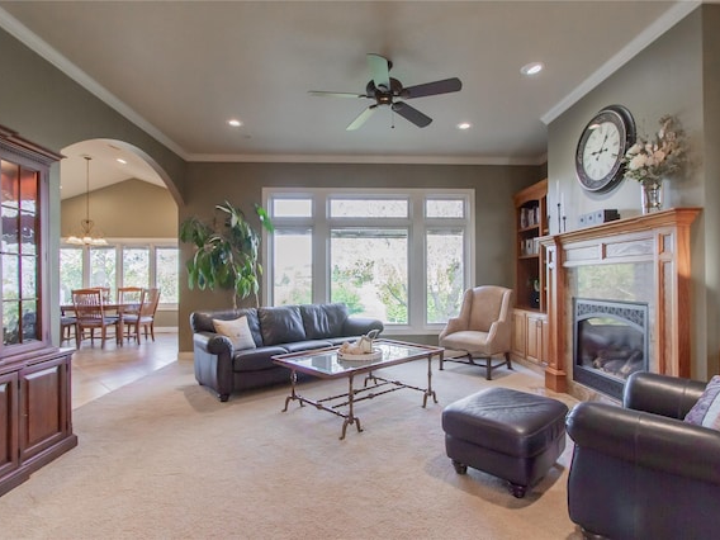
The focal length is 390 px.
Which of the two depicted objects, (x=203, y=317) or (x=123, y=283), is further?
(x=123, y=283)

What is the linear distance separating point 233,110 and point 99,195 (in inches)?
259

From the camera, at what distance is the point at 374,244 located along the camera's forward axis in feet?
20.5

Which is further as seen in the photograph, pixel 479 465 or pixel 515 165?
pixel 515 165

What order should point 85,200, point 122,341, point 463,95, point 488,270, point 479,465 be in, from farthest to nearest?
point 85,200 → point 122,341 → point 488,270 → point 463,95 → point 479,465

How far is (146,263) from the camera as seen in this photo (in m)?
9.17

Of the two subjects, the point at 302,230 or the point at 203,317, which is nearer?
the point at 203,317

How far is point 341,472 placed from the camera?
8.26ft

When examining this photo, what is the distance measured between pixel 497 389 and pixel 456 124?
3.36m

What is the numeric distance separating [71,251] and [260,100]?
7.42 m

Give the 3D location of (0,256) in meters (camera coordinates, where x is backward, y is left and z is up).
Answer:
(-2.47, 2.26, 0.08)

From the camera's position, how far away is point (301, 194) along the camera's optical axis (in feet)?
20.3

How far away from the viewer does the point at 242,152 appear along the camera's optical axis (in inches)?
234

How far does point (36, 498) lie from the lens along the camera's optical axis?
7.47ft

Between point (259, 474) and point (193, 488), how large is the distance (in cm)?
39

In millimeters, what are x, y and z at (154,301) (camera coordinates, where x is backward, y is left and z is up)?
(-7983, 4205, -632)

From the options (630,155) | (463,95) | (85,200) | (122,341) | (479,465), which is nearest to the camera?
(479,465)

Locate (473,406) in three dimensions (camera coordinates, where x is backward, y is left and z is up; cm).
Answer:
(-248, -73, -88)

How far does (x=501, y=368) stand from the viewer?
17.2 feet

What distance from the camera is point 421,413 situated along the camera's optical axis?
3.52 meters

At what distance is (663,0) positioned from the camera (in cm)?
263

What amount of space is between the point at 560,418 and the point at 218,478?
2.20 metres

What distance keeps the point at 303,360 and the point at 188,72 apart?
9.25ft
